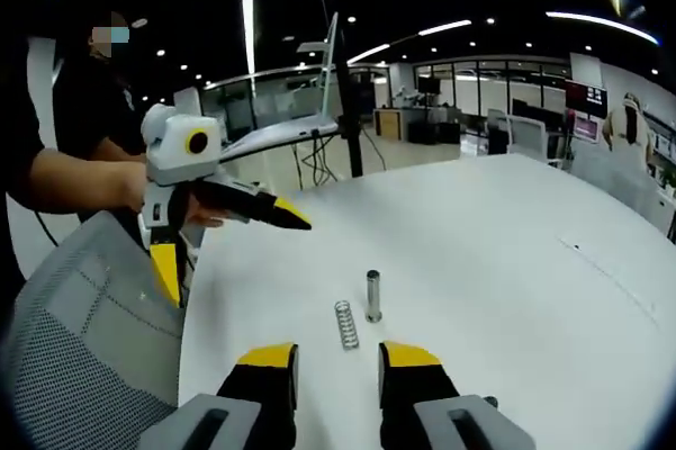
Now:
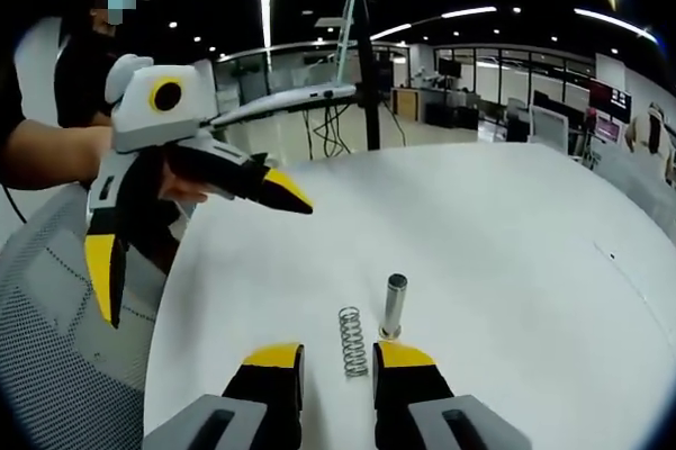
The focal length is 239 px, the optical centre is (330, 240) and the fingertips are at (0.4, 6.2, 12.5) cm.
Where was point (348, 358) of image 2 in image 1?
[345, 339]
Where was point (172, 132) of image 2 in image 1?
[201, 170]
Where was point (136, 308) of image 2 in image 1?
[156, 323]
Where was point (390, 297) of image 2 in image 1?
[370, 288]
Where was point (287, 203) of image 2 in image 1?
[291, 222]
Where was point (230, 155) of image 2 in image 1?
[245, 188]
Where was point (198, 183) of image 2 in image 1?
[217, 211]
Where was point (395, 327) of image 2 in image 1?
[377, 313]
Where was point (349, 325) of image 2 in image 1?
[343, 315]
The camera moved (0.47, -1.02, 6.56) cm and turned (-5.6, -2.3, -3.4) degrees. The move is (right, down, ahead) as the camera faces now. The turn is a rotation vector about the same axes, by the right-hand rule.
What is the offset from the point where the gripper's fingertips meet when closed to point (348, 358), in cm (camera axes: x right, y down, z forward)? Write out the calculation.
In image 1: (345, 339)
Lens distortion: too large to triangulate
Estimated depth ≈ 14.8 cm
Right of the camera ≈ 1.3 cm
Down from the camera ≈ 8.0 cm
Offset = (right, down, depth) - fingertips = (1.3, 8.0, 14.8) - (0.4, 6.2, 12.5) = (0.9, 1.8, 2.3) cm
Between the fingers? no
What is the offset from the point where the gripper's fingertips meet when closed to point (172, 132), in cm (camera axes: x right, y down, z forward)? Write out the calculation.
In image 1: (201, 170)
Lens distortion: too large to triangulate
Estimated depth ≈ 14.4 cm
Right of the camera ≈ -12.4 cm
Down from the camera ≈ -8.6 cm
Offset = (right, down, depth) - fingertips = (-12.4, -8.6, 14.4) - (0.4, 6.2, 12.5) = (-12.8, -14.8, 1.9) cm
Between the fingers? no
